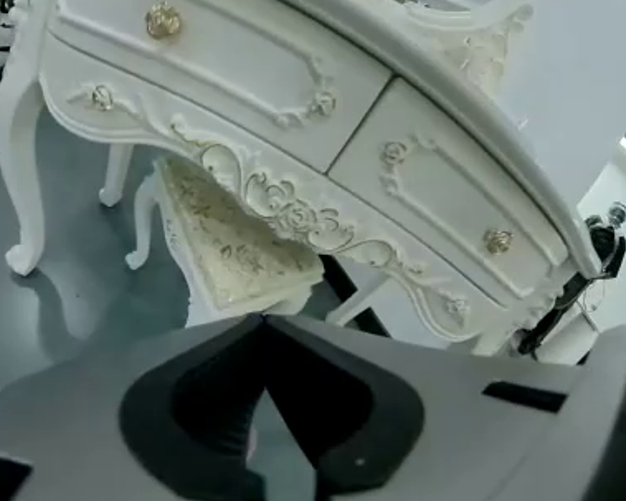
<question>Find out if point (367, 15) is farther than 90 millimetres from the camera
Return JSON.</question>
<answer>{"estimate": true}</answer>
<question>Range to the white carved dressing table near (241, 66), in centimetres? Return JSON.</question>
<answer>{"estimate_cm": 18.8}</answer>
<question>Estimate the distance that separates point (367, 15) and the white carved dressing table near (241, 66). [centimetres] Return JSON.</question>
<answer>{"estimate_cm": 12.5}</answer>
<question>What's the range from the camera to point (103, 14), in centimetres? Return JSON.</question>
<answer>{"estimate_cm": 12.9}</answer>
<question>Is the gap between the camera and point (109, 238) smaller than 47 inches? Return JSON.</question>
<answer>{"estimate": true}</answer>
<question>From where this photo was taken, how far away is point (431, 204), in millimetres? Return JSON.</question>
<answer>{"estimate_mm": 279}</answer>
